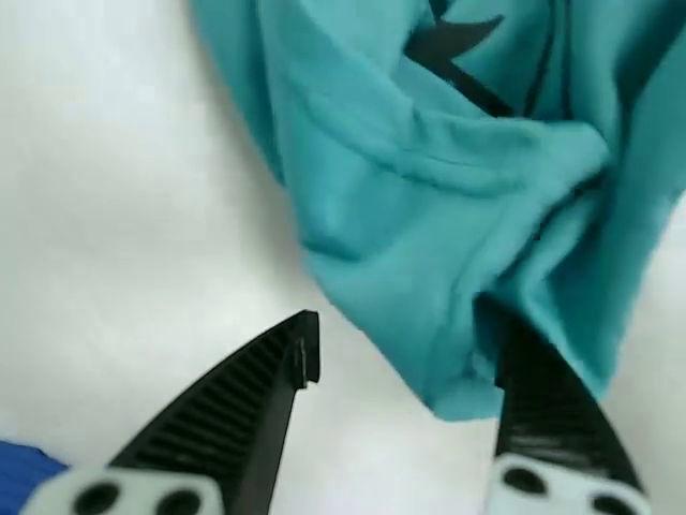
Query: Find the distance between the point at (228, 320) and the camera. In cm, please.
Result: Approximately 21.3 cm.
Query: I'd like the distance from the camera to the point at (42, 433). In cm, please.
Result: Approximately 23.3 cm.
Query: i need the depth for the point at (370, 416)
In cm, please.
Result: Approximately 22.3 cm.
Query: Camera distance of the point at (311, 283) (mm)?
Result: Approximately 207 mm.
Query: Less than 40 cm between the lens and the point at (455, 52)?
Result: Yes.
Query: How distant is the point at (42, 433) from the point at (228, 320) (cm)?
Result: Approximately 11.2 cm.
